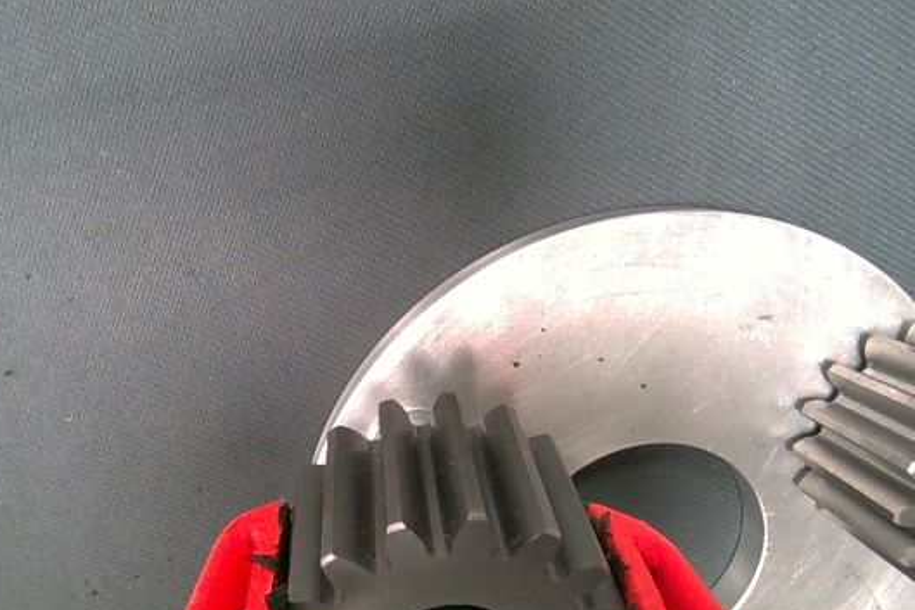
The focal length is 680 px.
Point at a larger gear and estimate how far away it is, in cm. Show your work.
Position in the image: (452, 586)
Edges: (291, 569), (607, 569)
Size in pixels = 607 - 291 = 316 px
True size: about 3.6 cm
Depth = focal length * true size / size in pixels = 680 * 3.6 / 316 = 7.7 cm
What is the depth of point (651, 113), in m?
0.119
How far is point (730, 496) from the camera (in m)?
0.143
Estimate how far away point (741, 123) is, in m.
0.121
